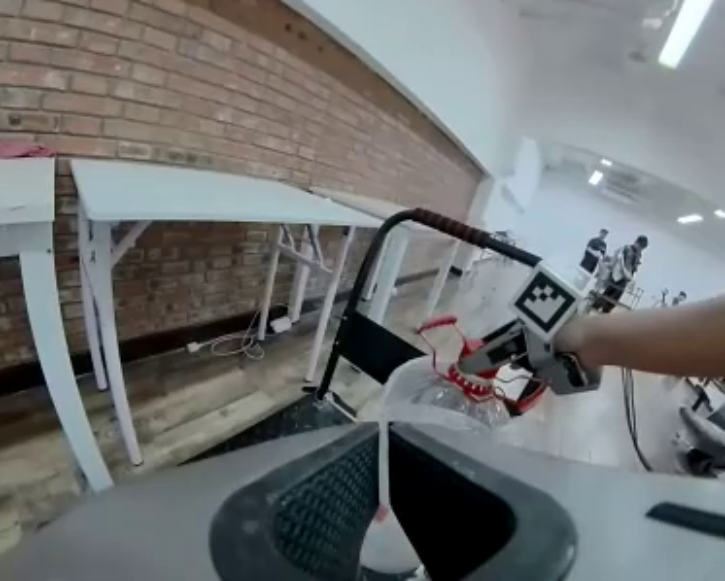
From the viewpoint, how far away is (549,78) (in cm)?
274.4

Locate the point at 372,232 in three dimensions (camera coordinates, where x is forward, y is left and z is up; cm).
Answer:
(200.1, -6.6, 40.4)

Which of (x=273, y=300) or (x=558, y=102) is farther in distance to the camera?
(x=558, y=102)

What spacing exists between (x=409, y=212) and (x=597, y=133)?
3592 millimetres

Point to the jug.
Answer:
(448, 397)

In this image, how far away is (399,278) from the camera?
2.705 metres

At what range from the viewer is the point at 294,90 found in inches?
41.86

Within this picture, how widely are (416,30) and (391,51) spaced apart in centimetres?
25.7

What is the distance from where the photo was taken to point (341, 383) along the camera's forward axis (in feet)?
4.232

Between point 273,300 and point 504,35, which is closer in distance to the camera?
point 273,300

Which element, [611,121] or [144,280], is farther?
[611,121]

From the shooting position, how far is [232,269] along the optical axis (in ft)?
4.075

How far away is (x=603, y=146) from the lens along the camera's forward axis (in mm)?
2567

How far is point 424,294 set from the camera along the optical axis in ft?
9.030

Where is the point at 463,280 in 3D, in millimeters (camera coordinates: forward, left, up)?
(3680, -1312, 125)

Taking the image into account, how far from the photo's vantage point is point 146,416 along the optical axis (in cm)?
82.2

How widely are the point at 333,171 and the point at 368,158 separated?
11.47 inches

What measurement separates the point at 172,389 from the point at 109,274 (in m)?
0.680
